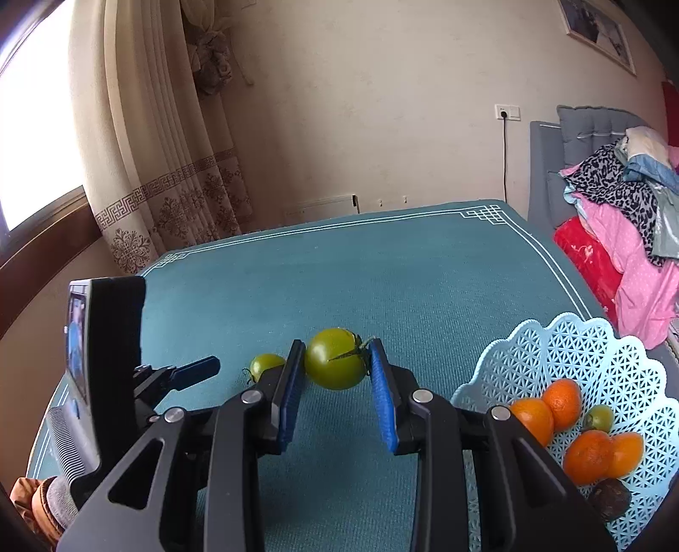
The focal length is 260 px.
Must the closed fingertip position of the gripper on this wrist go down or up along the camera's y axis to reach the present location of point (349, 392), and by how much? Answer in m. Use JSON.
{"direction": "down", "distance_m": 0.056}

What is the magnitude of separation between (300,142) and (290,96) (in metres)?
0.266

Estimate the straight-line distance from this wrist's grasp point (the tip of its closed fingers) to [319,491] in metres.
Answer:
0.112

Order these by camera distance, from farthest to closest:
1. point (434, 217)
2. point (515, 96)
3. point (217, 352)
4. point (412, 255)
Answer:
point (515, 96) > point (434, 217) > point (412, 255) > point (217, 352)

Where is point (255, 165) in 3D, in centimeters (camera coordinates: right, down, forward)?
(-45.6, -63.6, 130.5)

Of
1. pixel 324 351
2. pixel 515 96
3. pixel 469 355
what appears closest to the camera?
pixel 324 351

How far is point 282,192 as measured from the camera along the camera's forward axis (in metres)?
1.397

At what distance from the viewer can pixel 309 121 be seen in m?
1.166

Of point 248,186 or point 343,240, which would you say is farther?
point 248,186

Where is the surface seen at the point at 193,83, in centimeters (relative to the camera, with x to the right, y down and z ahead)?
(-59.8, -81.8, 72.7)

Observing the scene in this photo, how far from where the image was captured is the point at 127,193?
496 millimetres

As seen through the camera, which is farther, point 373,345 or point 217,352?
point 217,352

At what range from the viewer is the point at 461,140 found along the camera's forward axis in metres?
1.160

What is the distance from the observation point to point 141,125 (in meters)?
0.518

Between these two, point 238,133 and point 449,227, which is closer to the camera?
point 449,227

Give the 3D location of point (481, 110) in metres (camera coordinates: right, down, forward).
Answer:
(0.787, -0.930, 1.042)

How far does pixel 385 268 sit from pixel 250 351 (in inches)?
7.55

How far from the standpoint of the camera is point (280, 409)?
74 mm

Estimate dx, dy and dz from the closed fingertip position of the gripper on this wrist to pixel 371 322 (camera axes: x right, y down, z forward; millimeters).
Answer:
(34, 6, 132)

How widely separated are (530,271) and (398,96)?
1.228 metres

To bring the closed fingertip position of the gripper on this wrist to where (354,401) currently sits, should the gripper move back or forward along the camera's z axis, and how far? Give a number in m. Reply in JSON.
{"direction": "forward", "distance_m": 0.065}

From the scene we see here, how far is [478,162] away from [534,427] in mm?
1508

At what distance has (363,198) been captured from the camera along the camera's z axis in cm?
140.2

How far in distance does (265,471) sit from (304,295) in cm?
20.6

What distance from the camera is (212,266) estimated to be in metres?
0.429

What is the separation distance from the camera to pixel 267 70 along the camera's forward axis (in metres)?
0.992

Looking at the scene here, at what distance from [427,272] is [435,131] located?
4.004ft
